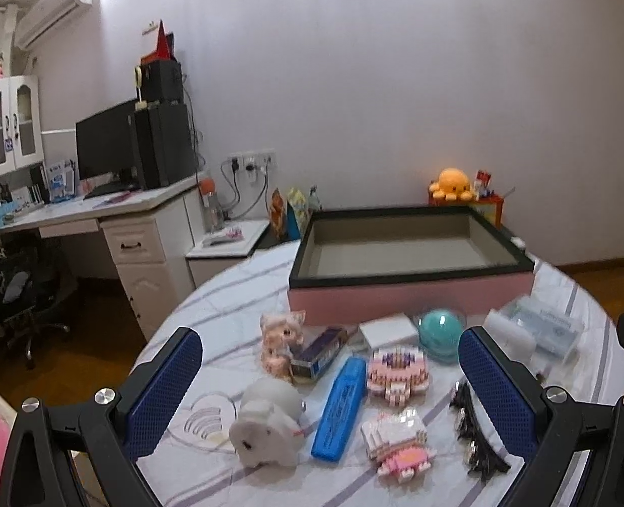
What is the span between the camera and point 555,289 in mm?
315

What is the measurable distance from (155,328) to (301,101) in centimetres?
125.4

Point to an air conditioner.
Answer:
(55, 9)

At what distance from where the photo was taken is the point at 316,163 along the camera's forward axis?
56.49 inches

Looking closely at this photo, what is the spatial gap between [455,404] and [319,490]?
4.89 inches

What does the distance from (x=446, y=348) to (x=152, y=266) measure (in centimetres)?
117.7

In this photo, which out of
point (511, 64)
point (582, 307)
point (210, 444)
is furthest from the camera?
point (511, 64)

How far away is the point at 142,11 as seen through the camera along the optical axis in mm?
1153

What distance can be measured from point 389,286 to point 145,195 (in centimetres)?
114.3

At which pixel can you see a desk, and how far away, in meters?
(134, 215), 1.058 meters

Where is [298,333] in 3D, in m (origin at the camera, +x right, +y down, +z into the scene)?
(-0.013, 0.077, 0.293)

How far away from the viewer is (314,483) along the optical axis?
16.7 centimetres

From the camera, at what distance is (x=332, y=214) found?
1.724ft

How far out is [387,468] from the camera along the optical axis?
16.2 centimetres

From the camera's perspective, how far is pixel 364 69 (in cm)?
122.5

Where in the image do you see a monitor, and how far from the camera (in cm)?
(105,144), 132.7 cm

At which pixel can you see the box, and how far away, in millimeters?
(410,298), 312 millimeters

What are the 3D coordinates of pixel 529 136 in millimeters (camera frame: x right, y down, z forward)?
(1114, -593, 1229)

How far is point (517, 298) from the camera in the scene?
27.1cm

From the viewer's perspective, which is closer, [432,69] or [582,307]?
[582,307]

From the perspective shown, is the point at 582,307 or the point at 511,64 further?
the point at 511,64
